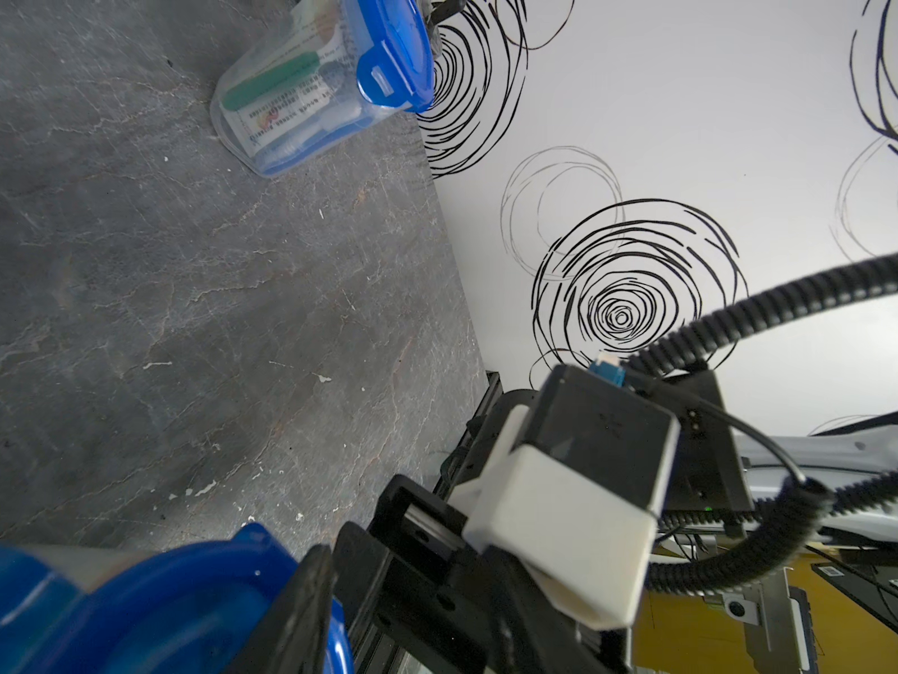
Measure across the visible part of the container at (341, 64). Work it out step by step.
True size ≈ 16.0 cm
Edge pixels: (213, 121), (425, 28)
Size in the image = √((425 − 213)² + (121 − 28)²) = 232 px
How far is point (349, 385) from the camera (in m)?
0.36
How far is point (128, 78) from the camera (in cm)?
22.6
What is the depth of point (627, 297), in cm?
62.5
